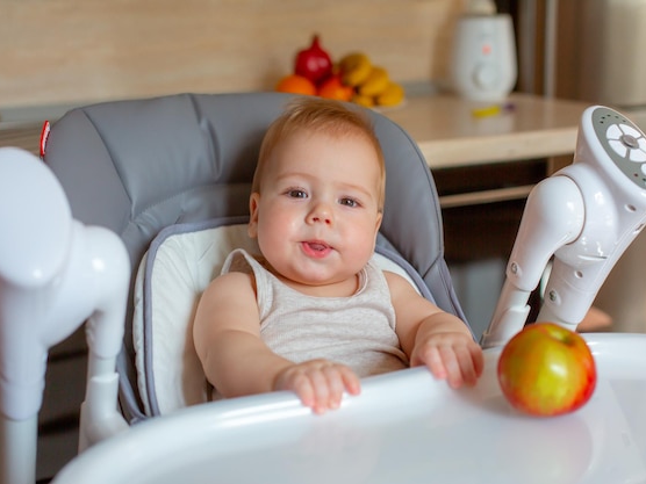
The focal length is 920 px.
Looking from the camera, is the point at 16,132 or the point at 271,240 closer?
the point at 271,240

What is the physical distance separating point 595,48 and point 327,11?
0.70 m

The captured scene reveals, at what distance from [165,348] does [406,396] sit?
371mm

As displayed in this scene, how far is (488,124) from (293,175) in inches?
36.1

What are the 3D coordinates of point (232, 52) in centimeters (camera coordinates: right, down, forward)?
(-22, -47, 228)

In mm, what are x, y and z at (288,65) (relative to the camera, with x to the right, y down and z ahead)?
(-87, -446, 2328)

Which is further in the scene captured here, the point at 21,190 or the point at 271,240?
the point at 271,240

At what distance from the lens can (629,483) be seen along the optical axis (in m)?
0.84

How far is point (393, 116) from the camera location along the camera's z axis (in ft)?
6.95

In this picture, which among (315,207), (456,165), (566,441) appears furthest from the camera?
(456,165)

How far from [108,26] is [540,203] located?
1432 mm

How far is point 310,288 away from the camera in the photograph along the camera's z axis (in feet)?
4.11

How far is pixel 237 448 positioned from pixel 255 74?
158 centimetres

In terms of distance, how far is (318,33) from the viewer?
235 centimetres

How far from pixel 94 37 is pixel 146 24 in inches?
5.0

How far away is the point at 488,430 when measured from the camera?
90cm

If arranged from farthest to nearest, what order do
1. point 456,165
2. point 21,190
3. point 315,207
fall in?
point 456,165, point 315,207, point 21,190

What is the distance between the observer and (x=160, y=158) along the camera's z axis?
4.22ft

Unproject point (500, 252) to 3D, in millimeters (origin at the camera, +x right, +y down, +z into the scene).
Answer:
(413, 24, 2147)

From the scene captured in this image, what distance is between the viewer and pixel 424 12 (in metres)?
2.47

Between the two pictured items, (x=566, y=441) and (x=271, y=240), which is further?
(x=271, y=240)

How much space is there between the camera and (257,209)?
1258 mm

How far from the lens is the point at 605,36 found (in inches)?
93.8
